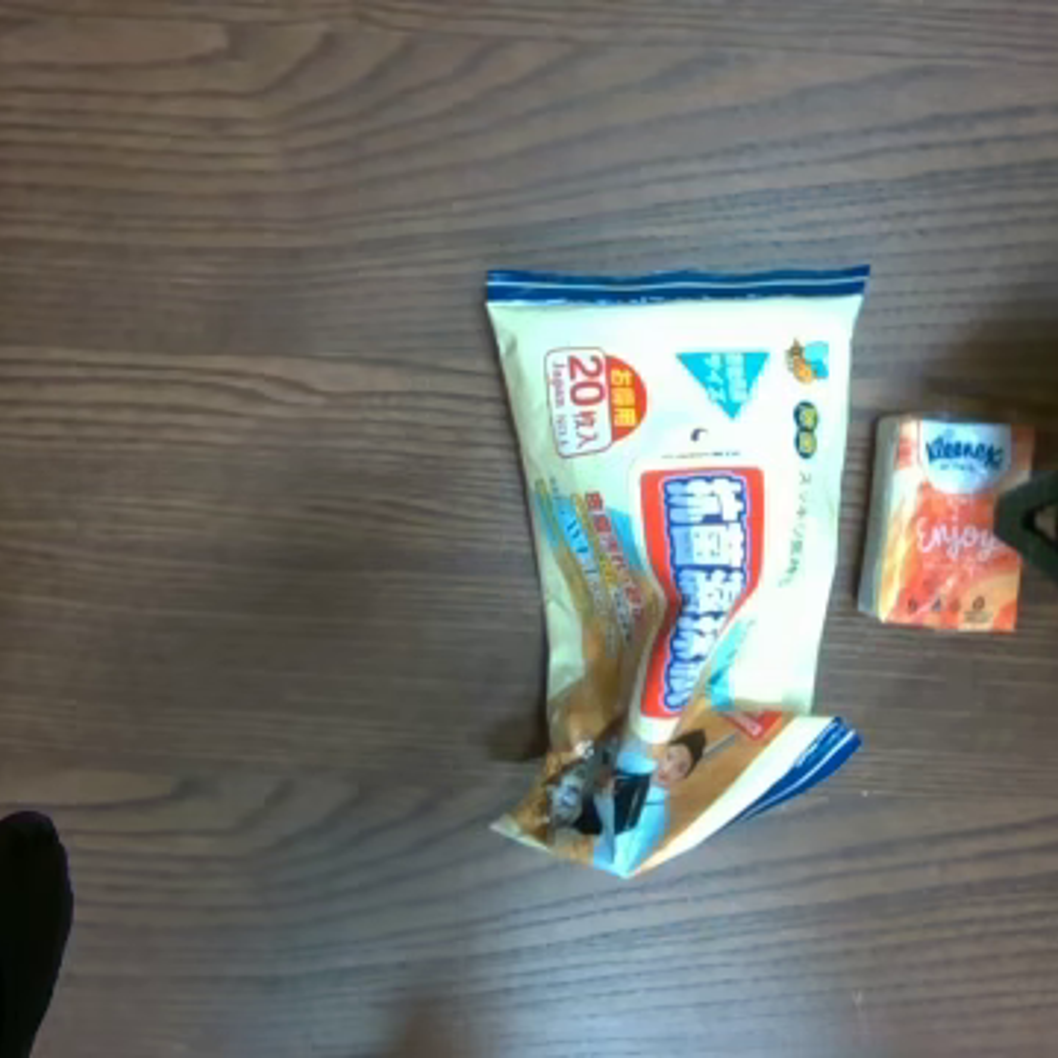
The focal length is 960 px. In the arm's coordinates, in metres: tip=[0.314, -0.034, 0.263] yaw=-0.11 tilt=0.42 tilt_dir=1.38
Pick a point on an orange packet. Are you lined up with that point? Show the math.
Orange packet: pixel (941, 571)
Going straight down, the gripper lands at: (520, 593)
Offset right in the picture ~ 0.150 m
Offset up in the picture ~ 0.012 m
Picture right, in the arm's axes = (cos(yaw), sin(yaw)) = (cos(-0.11), sin(-0.11)) = (0.994, -0.110)
Picture up, in the arm's axes = (-sin(yaw), cos(yaw)) = (0.110, 0.994)
Move = offset right * picture right + offset up * picture up = 0.150 * (0.994, -0.110) + 0.012 * (0.110, 0.994) = (0.150, -0.005) m
Target = tip + move = (0.314, -0.034) + (0.150, -0.005) = (0.464, -0.039) m
Length of the move = sqrt(0.150**2 + (-0.005)**2) = 0.150 m
Lined up (within 0.02 m)? 0.150 >= 0.02, so no
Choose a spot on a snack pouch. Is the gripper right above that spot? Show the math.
Snack pouch: pixel (674, 368)
Going straight down, the gripper lands at: (520, 593)
Offset right in the picture ~ 0.052 m
Offset up in the picture ~ 0.081 m
Picture right, in the arm's axes = (cos(yaw), sin(yaw)) = (cos(-0.11), sin(-0.11)) = (0.994, -0.110)
Picture up, in the arm's axes = (-sin(yaw), cos(yaw)) = (0.110, 0.994)
Move = offset right * picture right + offset up * picture up = 0.052 * (0.994, -0.110) + 0.081 * (0.110, 0.994) = (0.061, 0.075) m
Target = tip + move = (0.314, -0.034) + (0.061, 0.075) = (0.375, 0.041) m
Length of the move = sqrt(0.061**2 + 0.075**2) = 0.097 m
Lined up (within 0.02 m)? 0.097 >= 0.02, so no
